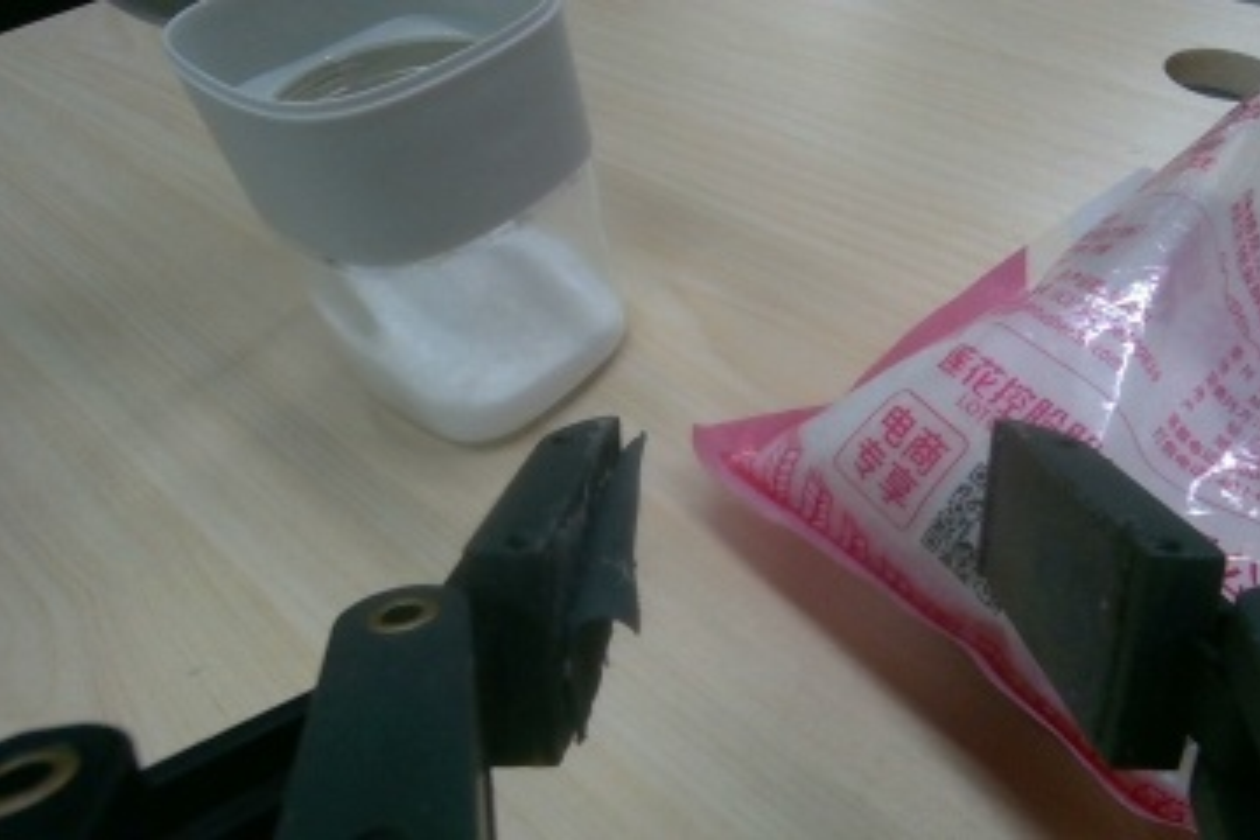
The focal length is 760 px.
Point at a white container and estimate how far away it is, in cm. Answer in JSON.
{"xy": [393, 113], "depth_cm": 14.2}
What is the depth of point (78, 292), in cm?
27.6
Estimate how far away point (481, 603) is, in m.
0.069
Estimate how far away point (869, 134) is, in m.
0.318
